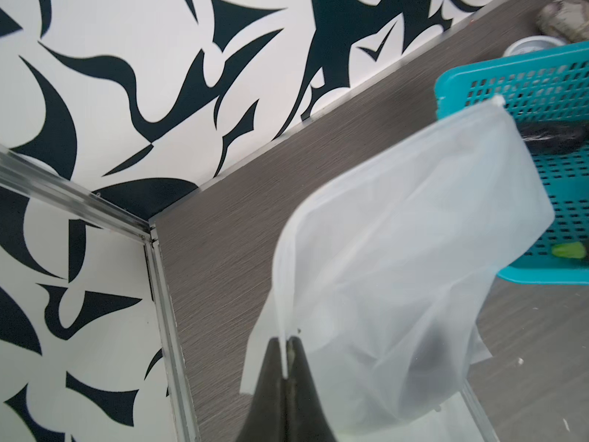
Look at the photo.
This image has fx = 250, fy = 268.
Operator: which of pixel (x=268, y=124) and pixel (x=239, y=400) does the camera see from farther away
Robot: pixel (x=268, y=124)
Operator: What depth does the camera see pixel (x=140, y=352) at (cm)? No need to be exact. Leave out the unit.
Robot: 41
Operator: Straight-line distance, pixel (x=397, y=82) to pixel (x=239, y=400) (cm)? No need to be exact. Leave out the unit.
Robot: 57
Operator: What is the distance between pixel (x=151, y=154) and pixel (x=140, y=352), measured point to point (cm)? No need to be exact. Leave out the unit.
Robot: 31
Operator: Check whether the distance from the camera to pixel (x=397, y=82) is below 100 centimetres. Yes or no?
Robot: yes
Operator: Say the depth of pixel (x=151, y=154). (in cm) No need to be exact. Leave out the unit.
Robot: 41
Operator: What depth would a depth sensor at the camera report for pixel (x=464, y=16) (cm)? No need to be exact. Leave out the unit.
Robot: 50
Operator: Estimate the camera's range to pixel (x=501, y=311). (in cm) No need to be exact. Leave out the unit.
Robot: 32
